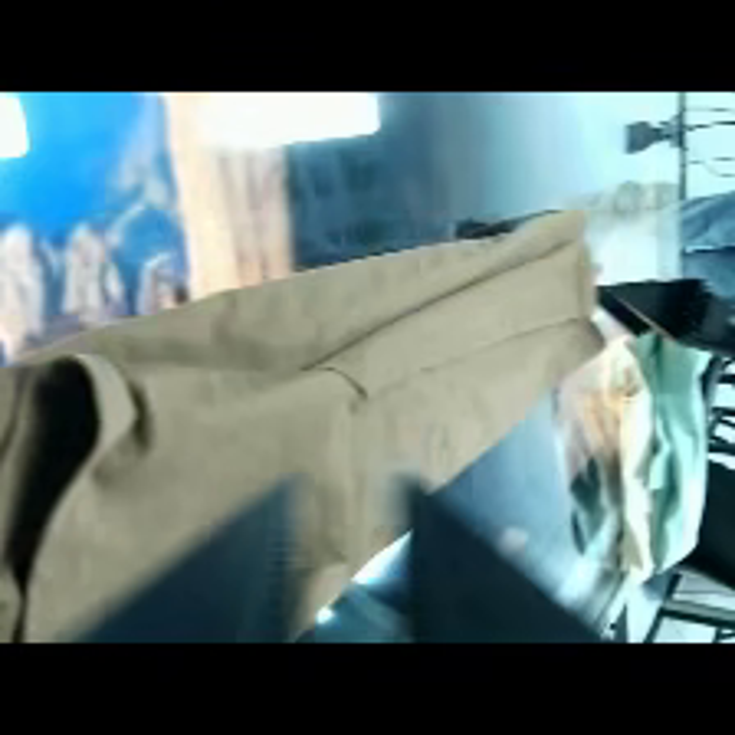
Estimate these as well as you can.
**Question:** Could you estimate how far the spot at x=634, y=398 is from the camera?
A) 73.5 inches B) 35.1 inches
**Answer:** B

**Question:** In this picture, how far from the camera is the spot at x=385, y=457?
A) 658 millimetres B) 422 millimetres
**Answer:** B

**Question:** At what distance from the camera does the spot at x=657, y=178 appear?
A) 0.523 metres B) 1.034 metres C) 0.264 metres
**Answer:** B

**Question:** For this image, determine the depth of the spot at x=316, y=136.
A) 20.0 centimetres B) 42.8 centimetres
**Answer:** B

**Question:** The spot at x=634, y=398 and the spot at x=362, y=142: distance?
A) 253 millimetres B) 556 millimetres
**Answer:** B

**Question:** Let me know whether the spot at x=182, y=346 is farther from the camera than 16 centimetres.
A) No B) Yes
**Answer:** B

